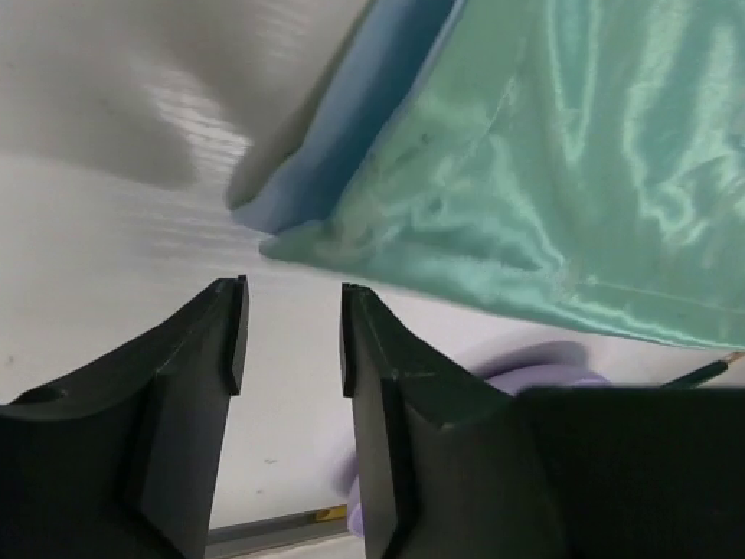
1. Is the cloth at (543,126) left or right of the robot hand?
right
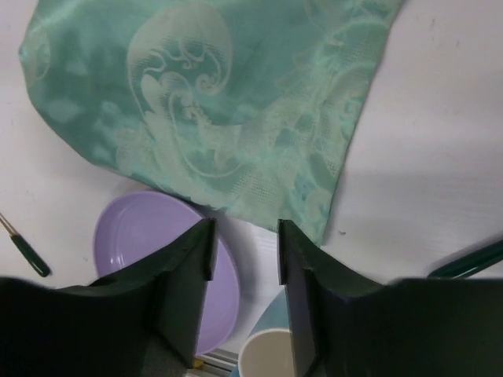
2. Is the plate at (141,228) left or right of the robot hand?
left
